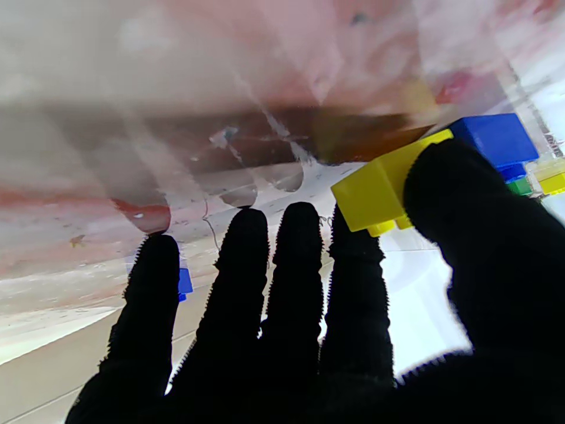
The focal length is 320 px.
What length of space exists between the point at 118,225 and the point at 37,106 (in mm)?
67

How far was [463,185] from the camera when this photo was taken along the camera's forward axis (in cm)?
7.1

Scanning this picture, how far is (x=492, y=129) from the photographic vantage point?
0.11 meters

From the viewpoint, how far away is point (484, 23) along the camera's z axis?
6.4 centimetres

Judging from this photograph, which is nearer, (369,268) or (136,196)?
(136,196)

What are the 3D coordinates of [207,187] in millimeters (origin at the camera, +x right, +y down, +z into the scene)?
(-24, -8, 101)

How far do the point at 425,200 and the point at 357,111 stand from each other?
28mm

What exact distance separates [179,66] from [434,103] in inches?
2.87

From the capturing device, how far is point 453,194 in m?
0.07

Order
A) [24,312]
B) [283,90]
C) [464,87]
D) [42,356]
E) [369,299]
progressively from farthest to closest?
[42,356] → [24,312] → [369,299] → [464,87] → [283,90]

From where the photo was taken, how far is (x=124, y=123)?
60 millimetres

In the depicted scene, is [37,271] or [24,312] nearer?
[37,271]

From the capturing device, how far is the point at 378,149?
115 mm

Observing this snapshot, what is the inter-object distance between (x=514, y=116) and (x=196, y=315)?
40.1cm

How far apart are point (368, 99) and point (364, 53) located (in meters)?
0.02

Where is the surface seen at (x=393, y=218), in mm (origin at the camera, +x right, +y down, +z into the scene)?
(33, 2, 97)

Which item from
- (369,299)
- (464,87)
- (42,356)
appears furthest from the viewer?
(42,356)

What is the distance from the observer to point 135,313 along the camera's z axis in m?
0.12

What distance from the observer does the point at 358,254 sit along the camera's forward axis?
122 mm

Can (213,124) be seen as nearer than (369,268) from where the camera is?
Yes

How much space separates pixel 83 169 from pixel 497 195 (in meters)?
0.09

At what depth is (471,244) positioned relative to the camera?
6.4 centimetres

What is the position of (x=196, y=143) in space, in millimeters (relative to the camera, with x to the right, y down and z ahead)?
(-20, -16, 74)
